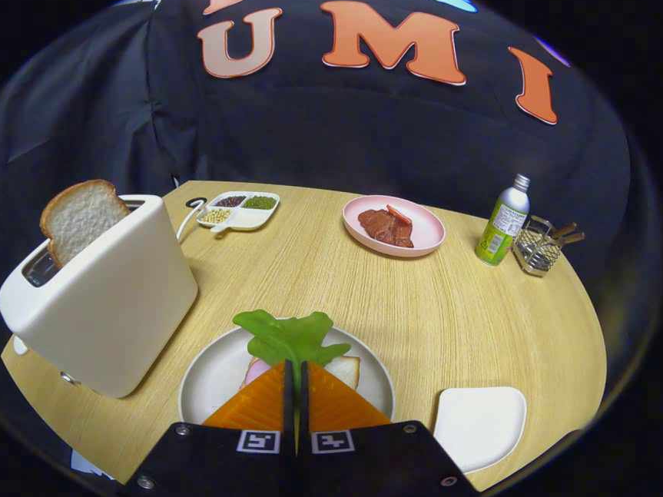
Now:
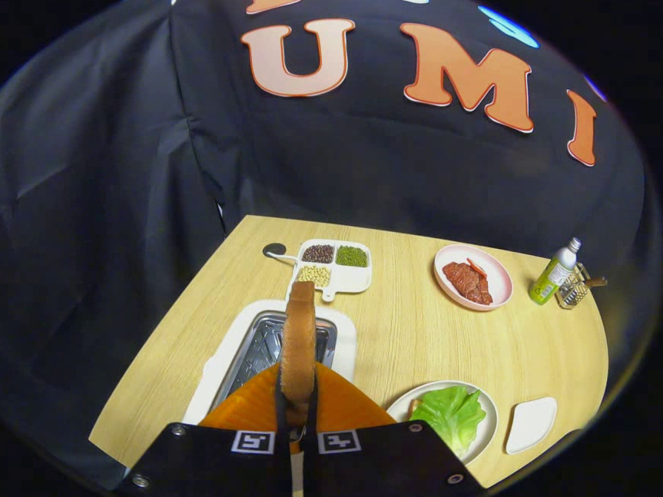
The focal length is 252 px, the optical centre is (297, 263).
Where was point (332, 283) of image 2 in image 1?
[227, 221]
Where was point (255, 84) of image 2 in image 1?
[205, 71]
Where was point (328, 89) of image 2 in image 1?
[259, 67]
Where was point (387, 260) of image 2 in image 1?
[298, 208]
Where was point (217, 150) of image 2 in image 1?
[176, 130]
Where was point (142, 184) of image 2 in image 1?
[107, 158]
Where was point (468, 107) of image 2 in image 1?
[387, 65]
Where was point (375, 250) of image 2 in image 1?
[290, 200]
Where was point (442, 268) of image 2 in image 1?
[357, 214]
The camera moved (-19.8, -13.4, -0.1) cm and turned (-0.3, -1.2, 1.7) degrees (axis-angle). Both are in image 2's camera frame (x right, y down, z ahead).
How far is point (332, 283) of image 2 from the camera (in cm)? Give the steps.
Match in image 1: (227, 221)
Lens distortion: too large to triangulate
Depth ~ 47.9 cm
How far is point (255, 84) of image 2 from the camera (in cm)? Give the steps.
Match in image 1: (205, 71)
Lens distortion: too large to triangulate
Depth ~ 57.8 cm
